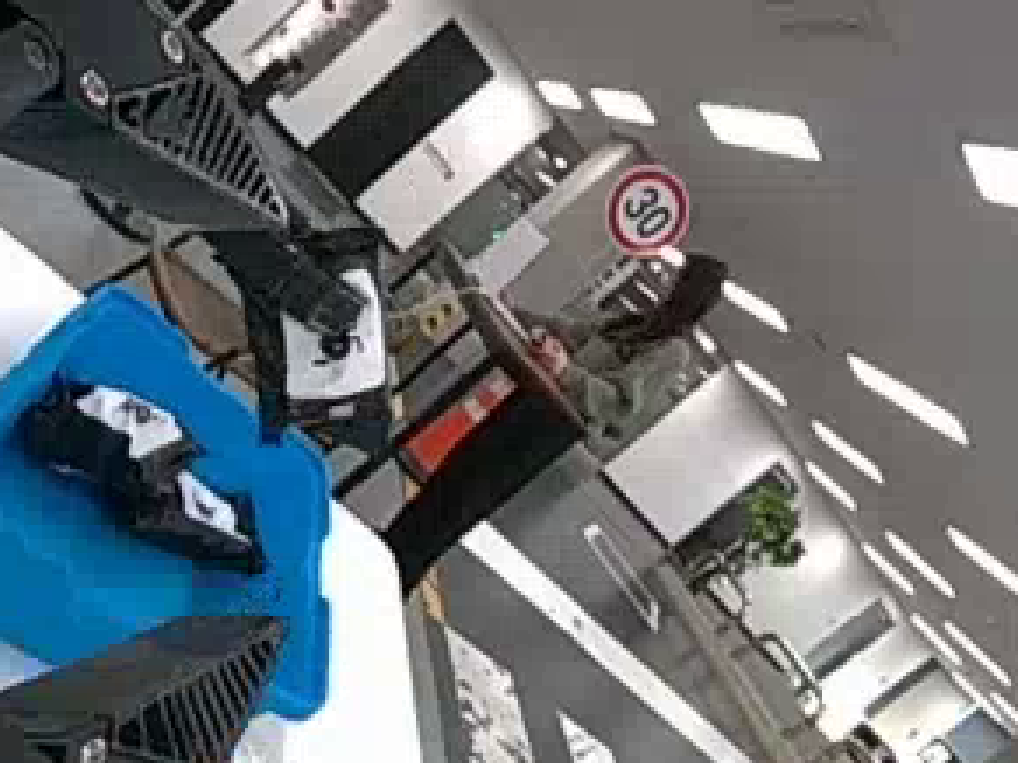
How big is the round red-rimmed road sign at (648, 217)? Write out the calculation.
Actual span ≈ 45.4 cm
Endpoints: (648, 166), (648, 253)
Span in pixels = 253 - 166 = 87 px
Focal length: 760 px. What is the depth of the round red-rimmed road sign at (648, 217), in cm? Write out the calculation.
Distance from the camera = focal length · actual span / span in pixels = 760 · 45.4 / 87 = 396.6 cm
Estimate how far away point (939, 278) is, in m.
3.769
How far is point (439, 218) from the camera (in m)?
7.286
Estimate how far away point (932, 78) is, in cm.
282.6
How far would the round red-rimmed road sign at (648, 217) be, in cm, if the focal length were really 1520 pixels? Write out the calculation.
Distance from the camera = focal length · actual span / span in pixels = 1520 · 45.4 / 87 = 793.2 cm
